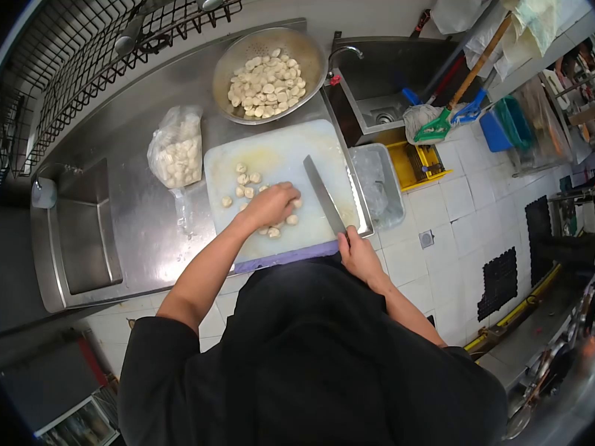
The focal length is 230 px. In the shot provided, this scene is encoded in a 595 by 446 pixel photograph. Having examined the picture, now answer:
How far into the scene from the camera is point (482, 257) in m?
1.418

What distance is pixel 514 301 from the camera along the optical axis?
1.331 m

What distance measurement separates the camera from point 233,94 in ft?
1.869

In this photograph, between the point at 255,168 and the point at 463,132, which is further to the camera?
the point at 463,132

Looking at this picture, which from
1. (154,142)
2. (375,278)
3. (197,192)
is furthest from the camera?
(197,192)

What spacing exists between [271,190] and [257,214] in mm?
71

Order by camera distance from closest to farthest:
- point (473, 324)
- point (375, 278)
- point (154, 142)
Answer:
point (375, 278), point (154, 142), point (473, 324)

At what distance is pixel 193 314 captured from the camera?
0.357 m

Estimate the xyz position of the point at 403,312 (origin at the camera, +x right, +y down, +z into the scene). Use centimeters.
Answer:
(20.7, 18.0, 39.4)

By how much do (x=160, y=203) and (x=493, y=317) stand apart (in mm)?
2467

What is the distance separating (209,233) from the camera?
0.644m

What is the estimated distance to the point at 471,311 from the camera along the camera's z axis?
1.390m

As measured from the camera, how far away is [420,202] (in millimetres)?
1473

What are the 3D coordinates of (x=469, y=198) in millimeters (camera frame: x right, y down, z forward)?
(1368, -185, 1438)

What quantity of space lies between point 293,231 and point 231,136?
0.360 meters

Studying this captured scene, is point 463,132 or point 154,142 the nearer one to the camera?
point 154,142

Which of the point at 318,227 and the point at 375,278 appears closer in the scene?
the point at 375,278

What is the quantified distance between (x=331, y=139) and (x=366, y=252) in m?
0.329

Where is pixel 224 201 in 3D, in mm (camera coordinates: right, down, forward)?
(-198, -57, 595)

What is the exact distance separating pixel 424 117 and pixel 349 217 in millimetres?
578

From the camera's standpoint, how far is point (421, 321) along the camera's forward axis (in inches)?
15.25

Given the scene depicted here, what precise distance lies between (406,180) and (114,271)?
1.930 metres

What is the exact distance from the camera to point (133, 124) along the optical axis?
0.658 m
